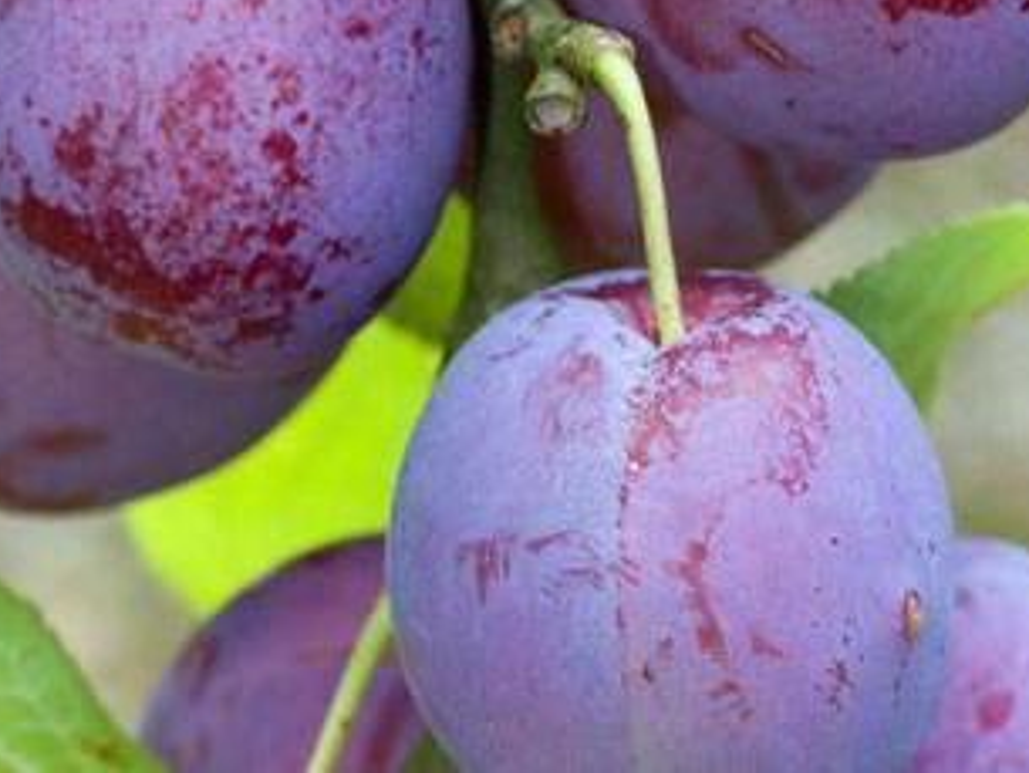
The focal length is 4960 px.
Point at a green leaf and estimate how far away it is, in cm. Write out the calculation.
Position in the image: (295, 477)
Edges: (167, 582), (440, 356)
Apparent span = √((440 - 167)² + (582 - 356)²) = 354 px
Real span ≈ 3.2 cm
Depth = focal length · real span / apparent span = 4960 · 3.2 / 354 = 44.8 cm
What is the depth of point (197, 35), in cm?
32.6
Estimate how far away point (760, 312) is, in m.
0.312
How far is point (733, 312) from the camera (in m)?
0.312
